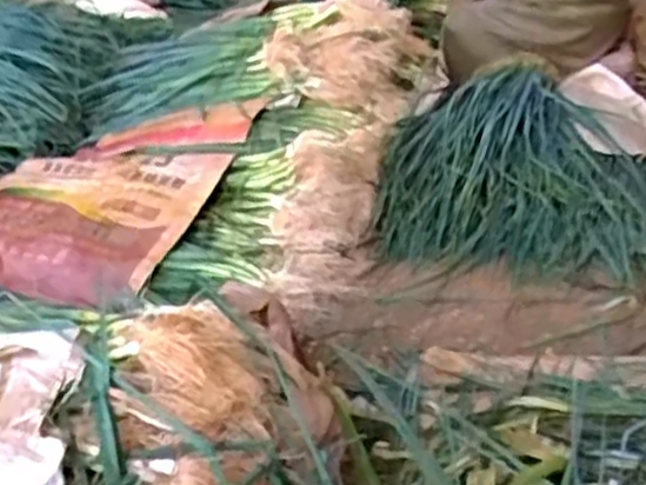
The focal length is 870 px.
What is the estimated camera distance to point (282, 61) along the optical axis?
1990 mm

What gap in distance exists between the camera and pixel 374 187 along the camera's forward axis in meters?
1.866

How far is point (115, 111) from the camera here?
2149mm

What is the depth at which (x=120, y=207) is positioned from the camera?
177.9 centimetres

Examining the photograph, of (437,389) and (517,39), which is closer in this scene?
(437,389)

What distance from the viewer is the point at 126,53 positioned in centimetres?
226.0

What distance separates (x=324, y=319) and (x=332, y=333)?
0.031 meters

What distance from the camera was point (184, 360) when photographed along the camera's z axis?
724 millimetres

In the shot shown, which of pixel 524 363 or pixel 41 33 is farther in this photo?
pixel 41 33

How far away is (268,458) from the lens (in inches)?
28.58

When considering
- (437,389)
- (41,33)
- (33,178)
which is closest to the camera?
(437,389)

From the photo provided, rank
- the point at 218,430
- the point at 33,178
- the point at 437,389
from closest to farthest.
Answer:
1. the point at 218,430
2. the point at 437,389
3. the point at 33,178

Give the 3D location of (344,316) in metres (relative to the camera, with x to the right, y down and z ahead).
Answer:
(0.040, 0.138, 1.636)

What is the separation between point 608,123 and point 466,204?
0.501 meters

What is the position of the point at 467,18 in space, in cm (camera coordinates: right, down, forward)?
(40.7, -63.0, 245.7)

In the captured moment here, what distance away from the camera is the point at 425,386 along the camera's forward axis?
135.2 cm

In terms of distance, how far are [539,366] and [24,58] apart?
1.431 m

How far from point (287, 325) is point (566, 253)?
68.7 cm

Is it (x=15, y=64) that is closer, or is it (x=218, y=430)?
(x=218, y=430)

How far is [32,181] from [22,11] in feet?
1.880

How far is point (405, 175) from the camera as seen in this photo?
1897 millimetres

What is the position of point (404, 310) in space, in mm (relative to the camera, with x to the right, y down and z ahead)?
(156, 130, 1673)

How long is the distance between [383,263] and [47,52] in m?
1.026
